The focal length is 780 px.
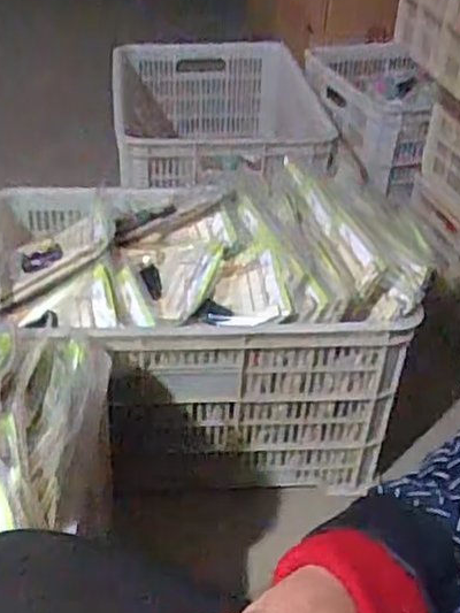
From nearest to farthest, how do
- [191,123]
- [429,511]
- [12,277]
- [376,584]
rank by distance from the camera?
1. [376,584]
2. [429,511]
3. [12,277]
4. [191,123]

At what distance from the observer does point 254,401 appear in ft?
3.41

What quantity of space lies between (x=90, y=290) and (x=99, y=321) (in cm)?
4.3

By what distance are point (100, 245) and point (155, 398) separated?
23.6 cm

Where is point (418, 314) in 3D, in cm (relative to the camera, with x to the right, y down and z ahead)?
(23.3, 1.2, 99.0)

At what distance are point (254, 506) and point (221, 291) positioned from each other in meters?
0.33

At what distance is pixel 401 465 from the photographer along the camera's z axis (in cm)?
122.4

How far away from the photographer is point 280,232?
1.05 metres

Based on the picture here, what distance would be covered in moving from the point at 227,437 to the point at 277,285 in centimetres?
23.0

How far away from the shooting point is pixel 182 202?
46.44 inches

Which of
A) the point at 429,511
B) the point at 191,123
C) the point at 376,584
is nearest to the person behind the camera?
the point at 376,584

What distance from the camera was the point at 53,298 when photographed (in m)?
1.05

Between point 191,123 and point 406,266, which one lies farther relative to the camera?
point 191,123

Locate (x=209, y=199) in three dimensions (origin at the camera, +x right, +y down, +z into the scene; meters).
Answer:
(-0.031, -0.153, 1.168)

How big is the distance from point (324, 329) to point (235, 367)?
0.402 ft

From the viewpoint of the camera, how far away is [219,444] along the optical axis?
1.08 meters

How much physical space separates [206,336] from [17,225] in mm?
465

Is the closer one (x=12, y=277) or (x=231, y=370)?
(x=231, y=370)

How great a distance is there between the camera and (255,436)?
42.29 inches

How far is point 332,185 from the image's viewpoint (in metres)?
1.15

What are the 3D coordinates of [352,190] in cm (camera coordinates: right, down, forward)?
(17.5, -16.3, 116.4)

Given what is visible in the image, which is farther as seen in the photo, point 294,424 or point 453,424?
point 453,424

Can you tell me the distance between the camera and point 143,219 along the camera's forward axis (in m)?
1.16
